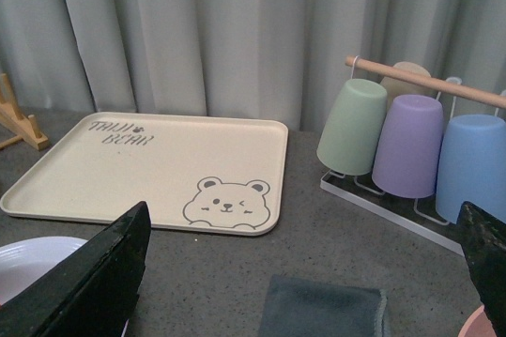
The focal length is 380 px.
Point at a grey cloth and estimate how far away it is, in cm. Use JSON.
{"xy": [310, 314], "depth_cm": 35.9}
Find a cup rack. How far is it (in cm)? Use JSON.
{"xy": [417, 216], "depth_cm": 47.8}
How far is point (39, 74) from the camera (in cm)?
70.8
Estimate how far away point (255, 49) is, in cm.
61.6
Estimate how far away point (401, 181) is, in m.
0.429
